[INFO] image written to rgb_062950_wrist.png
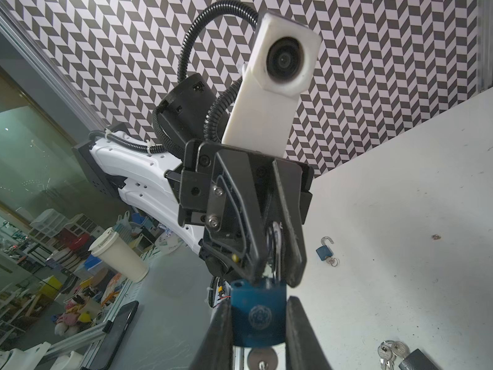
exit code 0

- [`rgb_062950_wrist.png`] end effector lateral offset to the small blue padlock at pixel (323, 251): right by 142 mm
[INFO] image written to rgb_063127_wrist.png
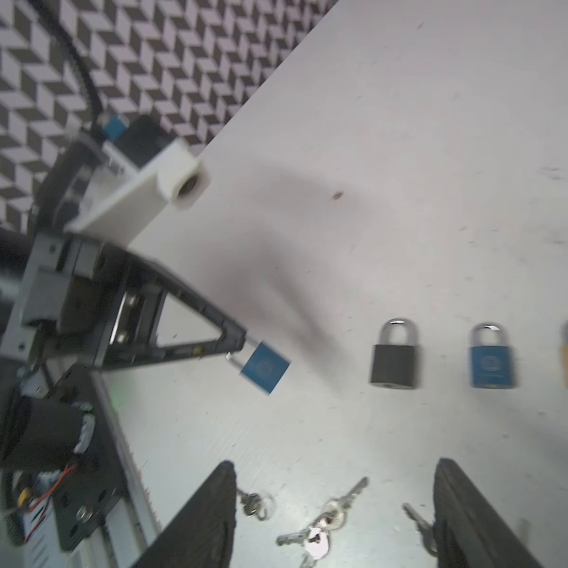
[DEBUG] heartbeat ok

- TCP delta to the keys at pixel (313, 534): left by 9 mm, down by 137 mm, forward by 61 mm
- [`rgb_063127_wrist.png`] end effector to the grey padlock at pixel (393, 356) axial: 126 mm
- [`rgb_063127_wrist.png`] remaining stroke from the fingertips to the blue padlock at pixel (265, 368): 103 mm
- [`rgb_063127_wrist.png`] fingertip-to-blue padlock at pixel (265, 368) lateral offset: left by 39 mm
